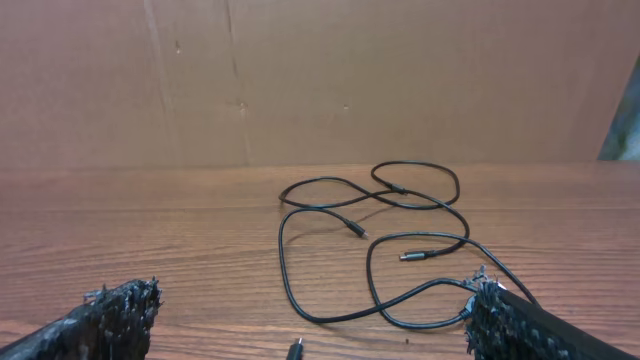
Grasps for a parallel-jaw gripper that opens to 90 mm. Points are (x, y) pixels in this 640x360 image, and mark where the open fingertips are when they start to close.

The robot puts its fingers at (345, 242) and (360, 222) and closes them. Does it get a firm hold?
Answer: Yes

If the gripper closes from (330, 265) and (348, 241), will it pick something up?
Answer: No

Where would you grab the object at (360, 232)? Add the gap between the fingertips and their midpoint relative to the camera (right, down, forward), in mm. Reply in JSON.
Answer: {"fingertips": [[321, 222], [350, 218]], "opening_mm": 42, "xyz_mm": [26, 59, 453]}

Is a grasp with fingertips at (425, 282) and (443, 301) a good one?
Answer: No

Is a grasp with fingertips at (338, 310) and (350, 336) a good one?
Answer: No

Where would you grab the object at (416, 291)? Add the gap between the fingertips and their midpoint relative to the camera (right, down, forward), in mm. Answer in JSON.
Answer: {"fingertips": [[380, 299], [395, 320]], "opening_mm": 27, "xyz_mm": [68, 127, 312]}

